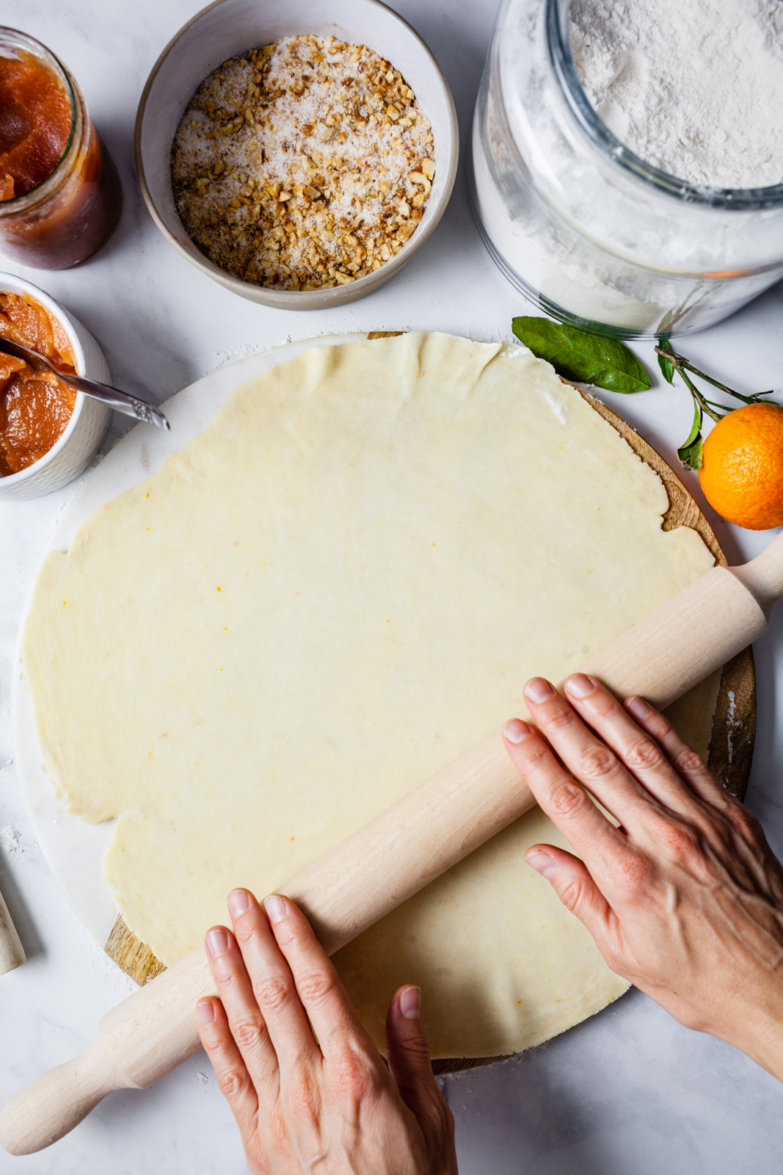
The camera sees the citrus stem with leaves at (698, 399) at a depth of 0.44 metres.
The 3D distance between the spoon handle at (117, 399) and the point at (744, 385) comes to 0.31 metres.
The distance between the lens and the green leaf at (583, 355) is 0.44 metres.
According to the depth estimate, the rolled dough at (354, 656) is 0.42 metres from the camera.
